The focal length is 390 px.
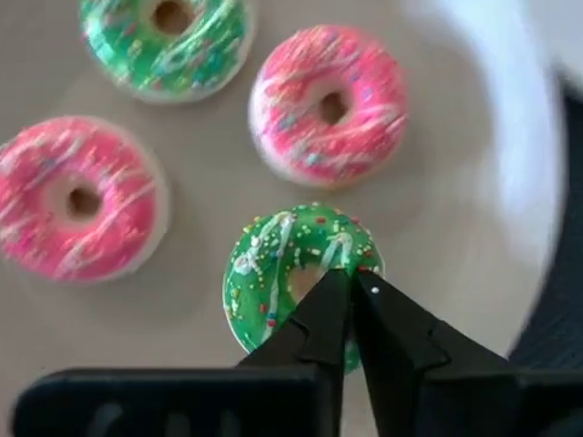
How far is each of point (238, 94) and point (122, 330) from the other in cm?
8.7

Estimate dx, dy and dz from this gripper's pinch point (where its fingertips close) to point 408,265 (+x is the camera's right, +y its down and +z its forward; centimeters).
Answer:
(2.2, -0.4, 2.3)

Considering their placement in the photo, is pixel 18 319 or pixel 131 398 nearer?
pixel 131 398

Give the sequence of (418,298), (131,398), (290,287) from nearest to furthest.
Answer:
(131,398) < (290,287) < (418,298)

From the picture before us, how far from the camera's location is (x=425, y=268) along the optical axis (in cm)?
12.9

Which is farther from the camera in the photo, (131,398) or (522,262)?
(522,262)

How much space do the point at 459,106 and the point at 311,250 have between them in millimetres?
71

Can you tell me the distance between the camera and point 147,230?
0.399ft

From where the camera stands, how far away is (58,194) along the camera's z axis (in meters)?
0.116

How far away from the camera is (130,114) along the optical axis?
0.134 meters

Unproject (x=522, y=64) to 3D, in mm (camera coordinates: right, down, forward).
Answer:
(76, -50, 123)

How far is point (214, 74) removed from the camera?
123 millimetres

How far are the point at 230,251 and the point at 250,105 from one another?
49 millimetres

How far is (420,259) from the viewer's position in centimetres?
13.0

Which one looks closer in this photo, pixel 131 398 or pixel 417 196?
pixel 131 398

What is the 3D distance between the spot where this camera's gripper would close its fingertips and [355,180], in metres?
0.037

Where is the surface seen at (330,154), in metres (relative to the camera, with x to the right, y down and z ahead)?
(0.012, -0.020, 0.121)

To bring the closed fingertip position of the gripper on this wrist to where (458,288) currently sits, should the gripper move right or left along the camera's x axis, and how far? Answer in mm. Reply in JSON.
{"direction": "right", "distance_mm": 37}

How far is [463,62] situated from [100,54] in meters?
0.113

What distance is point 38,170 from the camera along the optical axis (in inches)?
4.50

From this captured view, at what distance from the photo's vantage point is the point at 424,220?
130mm

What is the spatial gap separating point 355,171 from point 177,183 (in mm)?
60

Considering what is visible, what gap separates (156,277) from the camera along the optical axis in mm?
132

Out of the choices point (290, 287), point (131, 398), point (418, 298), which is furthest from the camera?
point (418, 298)

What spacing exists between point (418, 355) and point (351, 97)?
3.33 inches

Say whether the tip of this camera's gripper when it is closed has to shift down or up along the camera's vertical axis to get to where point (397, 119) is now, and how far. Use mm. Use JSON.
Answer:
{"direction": "up", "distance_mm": 51}

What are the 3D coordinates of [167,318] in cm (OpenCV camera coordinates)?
(-4.0, 3.3, 13.0)
